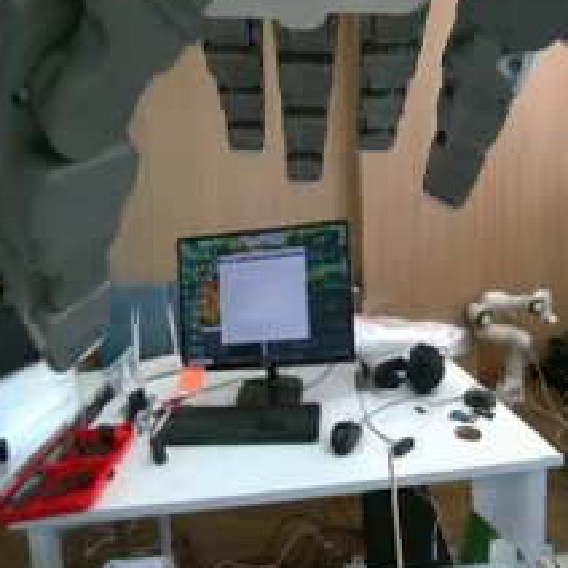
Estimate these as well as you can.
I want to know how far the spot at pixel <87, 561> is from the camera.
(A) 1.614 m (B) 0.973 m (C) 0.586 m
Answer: (A)
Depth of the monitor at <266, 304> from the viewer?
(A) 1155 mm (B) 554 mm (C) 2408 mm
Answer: (A)
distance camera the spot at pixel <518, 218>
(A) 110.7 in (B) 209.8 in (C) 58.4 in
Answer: (A)
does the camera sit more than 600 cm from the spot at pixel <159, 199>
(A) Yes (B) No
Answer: (B)
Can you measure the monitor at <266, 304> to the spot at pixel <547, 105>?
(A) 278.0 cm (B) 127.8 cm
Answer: (A)
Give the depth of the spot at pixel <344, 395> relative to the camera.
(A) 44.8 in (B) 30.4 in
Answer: (A)
